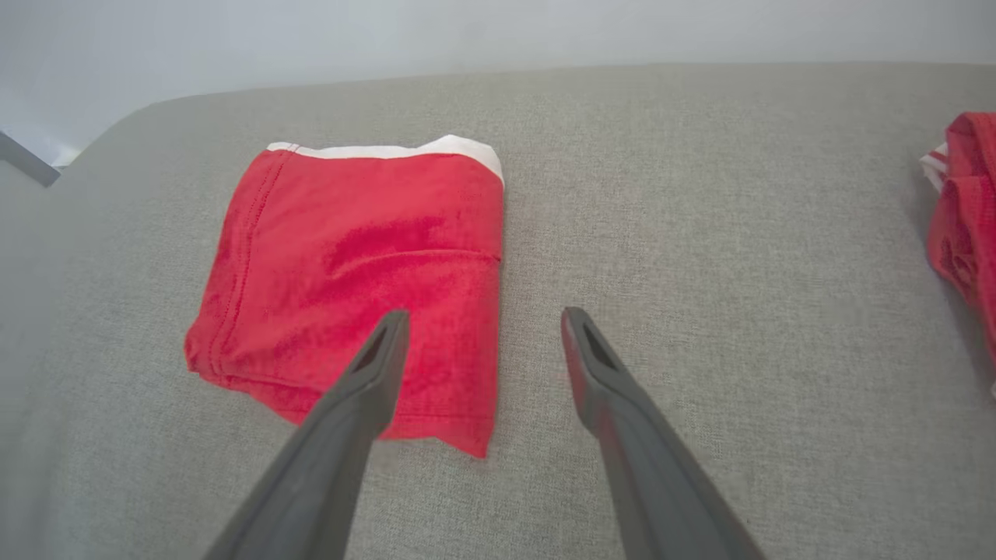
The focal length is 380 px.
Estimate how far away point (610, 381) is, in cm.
8.4
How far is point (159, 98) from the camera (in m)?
0.65
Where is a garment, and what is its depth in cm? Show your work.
Position in the image: (349, 288)
Edge pixels: (217, 249), (499, 303)
Size in pixels = sqrt((499 - 217)**2 + (303 - 249)**2) = 287 px
Actual size ~ 16.7 cm
Depth = focal length * actual size / size in pixels = 380 * 16.7 / 287 = 22.1 cm
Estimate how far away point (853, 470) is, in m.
0.16
